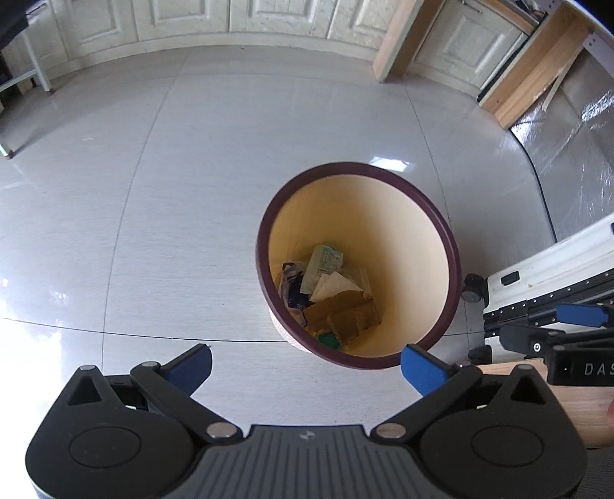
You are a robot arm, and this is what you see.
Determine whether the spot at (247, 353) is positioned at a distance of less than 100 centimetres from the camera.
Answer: yes
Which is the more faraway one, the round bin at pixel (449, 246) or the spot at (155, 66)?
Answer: The farther one is the spot at (155, 66).
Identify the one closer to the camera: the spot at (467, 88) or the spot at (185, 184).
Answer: The spot at (185, 184) is closest.
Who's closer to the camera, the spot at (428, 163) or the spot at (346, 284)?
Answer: The spot at (346, 284), by the look of it.
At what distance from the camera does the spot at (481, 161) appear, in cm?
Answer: It's roughly 78.0 centimetres from the lens.
